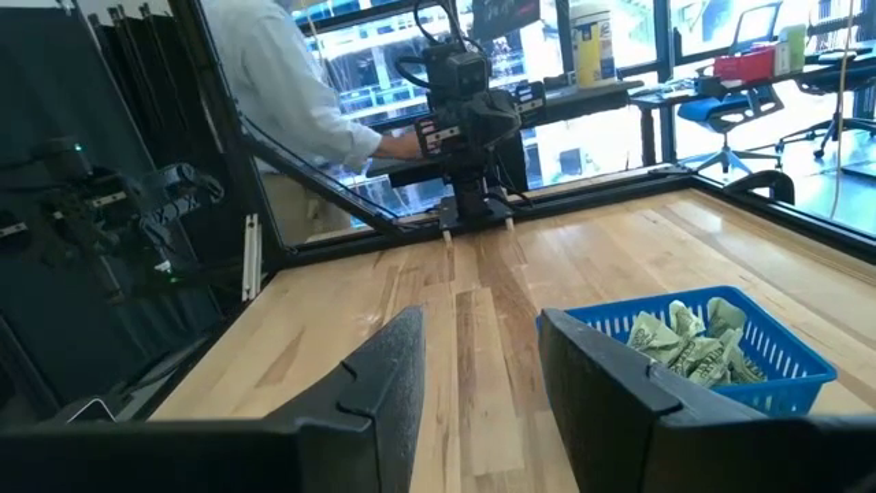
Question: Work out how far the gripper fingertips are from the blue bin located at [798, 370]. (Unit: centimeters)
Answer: about 25.7 cm

